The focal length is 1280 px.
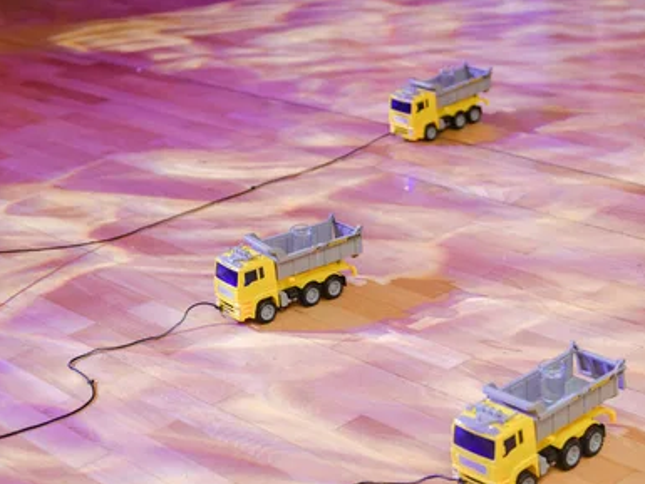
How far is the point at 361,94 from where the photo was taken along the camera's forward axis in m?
3.62

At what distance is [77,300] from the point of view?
2529 millimetres

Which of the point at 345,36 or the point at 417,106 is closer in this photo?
the point at 417,106

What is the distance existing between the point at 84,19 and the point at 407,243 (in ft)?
8.14

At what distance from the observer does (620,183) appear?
2.86m

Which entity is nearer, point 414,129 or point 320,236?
point 320,236

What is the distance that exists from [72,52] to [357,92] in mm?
1165

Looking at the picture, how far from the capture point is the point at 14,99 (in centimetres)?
384

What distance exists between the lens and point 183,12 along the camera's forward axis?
4738 mm

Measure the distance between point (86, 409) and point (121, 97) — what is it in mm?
1808

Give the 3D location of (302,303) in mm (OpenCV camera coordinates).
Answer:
(-38, 117, 2425)

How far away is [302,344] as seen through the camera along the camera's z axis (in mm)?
2293

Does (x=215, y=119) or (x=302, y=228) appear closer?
(x=302, y=228)

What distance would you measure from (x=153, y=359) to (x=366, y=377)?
0.39 m

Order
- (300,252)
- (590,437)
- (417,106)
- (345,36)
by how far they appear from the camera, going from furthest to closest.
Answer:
1. (345,36)
2. (417,106)
3. (300,252)
4. (590,437)

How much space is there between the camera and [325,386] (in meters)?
2.15

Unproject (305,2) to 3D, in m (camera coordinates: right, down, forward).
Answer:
(-0.06, -0.88, 4.69)

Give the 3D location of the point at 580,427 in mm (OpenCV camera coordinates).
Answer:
(379, 273, 1867)

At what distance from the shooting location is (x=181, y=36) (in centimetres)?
441

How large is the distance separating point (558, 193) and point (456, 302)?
0.57 meters

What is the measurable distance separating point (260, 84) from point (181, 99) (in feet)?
0.78

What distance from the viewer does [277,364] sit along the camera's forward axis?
87.9 inches

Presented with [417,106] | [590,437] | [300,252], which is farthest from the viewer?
[417,106]
